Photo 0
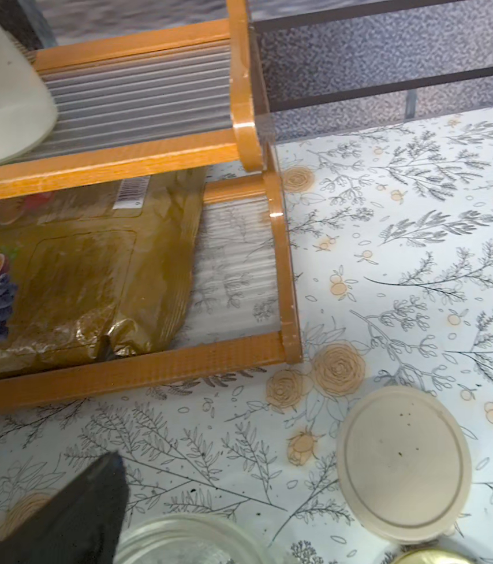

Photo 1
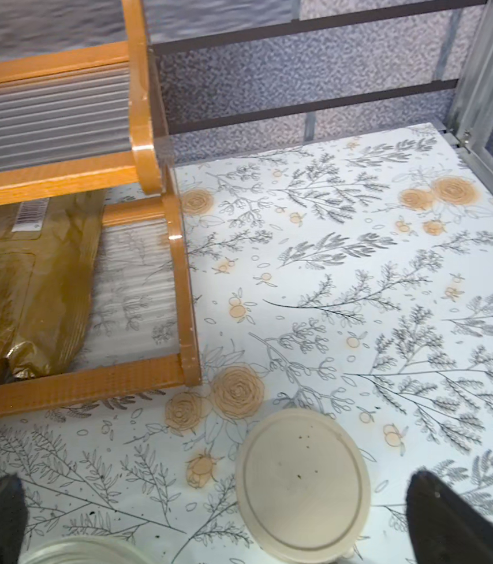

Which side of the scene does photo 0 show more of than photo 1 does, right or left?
Left.
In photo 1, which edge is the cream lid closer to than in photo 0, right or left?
Left.
